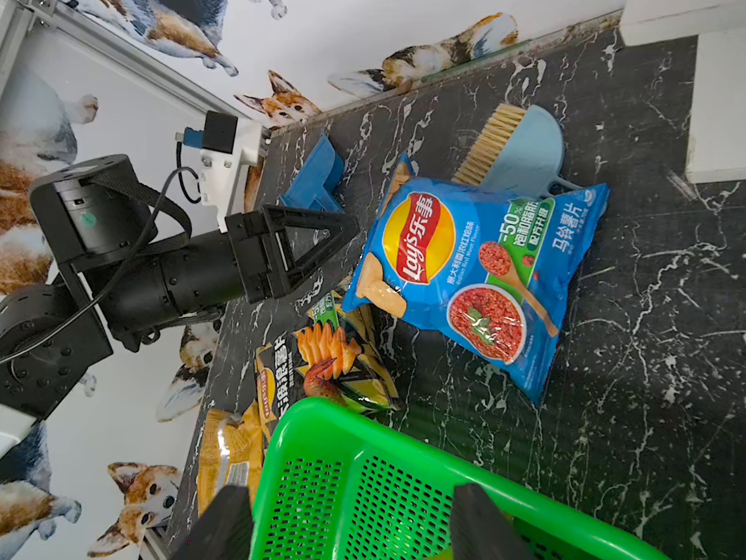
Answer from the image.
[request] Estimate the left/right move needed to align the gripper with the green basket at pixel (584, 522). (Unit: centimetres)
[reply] That's 12.7 cm to the right.
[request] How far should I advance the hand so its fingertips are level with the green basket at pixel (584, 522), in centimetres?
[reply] 8.9 cm in the pointing direction.
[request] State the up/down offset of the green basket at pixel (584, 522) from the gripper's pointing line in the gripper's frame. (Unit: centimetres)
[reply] It's 13.7 cm down.
